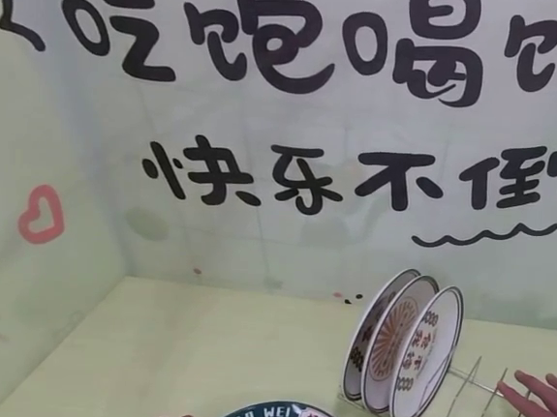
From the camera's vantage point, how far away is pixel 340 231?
66.5 centimetres

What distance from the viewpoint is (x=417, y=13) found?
0.458 meters

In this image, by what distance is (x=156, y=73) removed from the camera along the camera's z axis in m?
0.594

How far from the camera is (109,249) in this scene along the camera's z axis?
0.819 meters

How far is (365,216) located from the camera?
632 millimetres

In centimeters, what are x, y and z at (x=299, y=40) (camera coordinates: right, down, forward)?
(2.4, -19.0, 51.0)

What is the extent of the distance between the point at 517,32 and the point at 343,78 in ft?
0.615

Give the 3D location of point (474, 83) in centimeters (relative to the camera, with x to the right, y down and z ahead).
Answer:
(20.4, -15.0, 47.2)

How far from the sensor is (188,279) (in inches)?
33.14

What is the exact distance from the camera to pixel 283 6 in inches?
19.40

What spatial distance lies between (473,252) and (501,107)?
0.247m

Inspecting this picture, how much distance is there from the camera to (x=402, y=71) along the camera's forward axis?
0.495 meters

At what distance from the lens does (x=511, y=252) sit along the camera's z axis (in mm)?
606

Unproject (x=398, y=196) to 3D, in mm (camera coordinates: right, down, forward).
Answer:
(153, -19, 596)

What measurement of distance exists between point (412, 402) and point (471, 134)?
1.224 ft

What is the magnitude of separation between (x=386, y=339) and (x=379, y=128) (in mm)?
283

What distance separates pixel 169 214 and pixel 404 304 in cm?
37.3

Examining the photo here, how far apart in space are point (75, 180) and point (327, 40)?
409 mm
